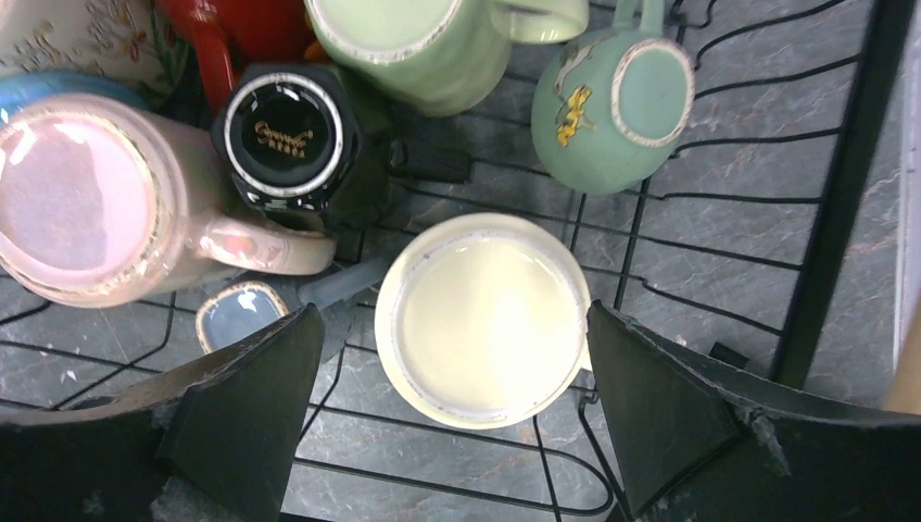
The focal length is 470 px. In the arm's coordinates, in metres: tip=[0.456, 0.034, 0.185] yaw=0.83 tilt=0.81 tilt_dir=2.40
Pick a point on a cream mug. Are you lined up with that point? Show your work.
Cream mug: pixel (129, 225)
Spot straight below the gripper: (454, 290)
Offset right in the image ≈ -0.126 m
Offset up in the image ≈ 0.028 m
Image right, in the arm's axes = (cos(yaw), sin(yaw)) = (cos(0.83), sin(0.83)) = (0.675, 0.738)
Image up, in the arm's axes = (-sin(yaw), cos(yaw)) = (-0.738, 0.675)
Move = offset right × image right + offset up × image up = -0.126 × (0.675, 0.738) + 0.028 × (-0.738, 0.675) = (-0.106, -0.074) m
Goal = tip + move = (0.456, 0.034) + (-0.106, -0.074) = (0.350, -0.040) m
Distance to move = √((-0.106)² + (-0.074)²) = 0.129 m
Lined up (within 0.02 m)? 0.129 ≥ 0.02, so no
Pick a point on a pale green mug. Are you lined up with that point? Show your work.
Pale green mug: pixel (615, 86)
Spot straight below the gripper: (454, 290)
Offset right in the image ≈ 0.075 m
Offset up in the image ≈ 0.094 m
Image right, in the arm's axes = (cos(yaw), sin(yaw)) = (cos(0.83), sin(0.83)) = (0.675, 0.738)
Image up, in the arm's axes = (-sin(yaw), cos(yaw)) = (-0.738, 0.675)
Move = offset right × image right + offset up × image up = 0.075 × (0.675, 0.738) + 0.094 × (-0.738, 0.675) = (-0.019, 0.119) m
Goal = tip + move = (0.456, 0.034) + (-0.019, 0.119) = (0.437, 0.153) m
Distance to move = √((-0.019)² + 0.119²) = 0.121 m
Lined up (within 0.02 m)? 0.121 ≥ 0.02, so no
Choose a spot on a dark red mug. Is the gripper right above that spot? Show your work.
Dark red mug: pixel (241, 33)
Spot straight below the gripper: (454, 290)
Offset right in the image ≈ -0.103 m
Offset up in the image ≈ 0.121 m
Image right, in the arm's axes = (cos(yaw), sin(yaw)) = (cos(0.83), sin(0.83)) = (0.675, 0.738)
Image up, in the arm's axes = (-sin(yaw), cos(yaw)) = (-0.738, 0.675)
Move = offset right × image right + offset up × image up = -0.103 × (0.675, 0.738) + 0.121 × (-0.738, 0.675) = (-0.159, 0.006) m
Goal = tip + move = (0.456, 0.034) + (-0.159, 0.006) = (0.297, 0.040) m
Distance to move = √((-0.159)² + 0.006²) = 0.159 m
Lined up (within 0.02 m)? 0.159 ≥ 0.02, so no
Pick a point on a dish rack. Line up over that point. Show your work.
Dish rack: pixel (848, 174)
Spot straight below the gripper: (454, 290)
Offset right in the image ≈ 0.143 m
Offset up in the image ≈ 0.048 m
Image right, in the arm's axes = (cos(yaw), sin(yaw)) = (cos(0.83), sin(0.83)) = (0.675, 0.738)
Image up, in the arm's axes = (-sin(yaw), cos(yaw)) = (-0.738, 0.675)
Move = offset right × image right + offset up × image up = 0.143 × (0.675, 0.738) + 0.048 × (-0.738, 0.675) = (0.061, 0.138) m
Goal = tip + move = (0.456, 0.034) + (0.061, 0.138) = (0.517, 0.172) m
Distance to move = √(0.061² + 0.138²) = 0.151 m
Lined up before the move (within 0.02 m)? 0.151 ≥ 0.02, so no
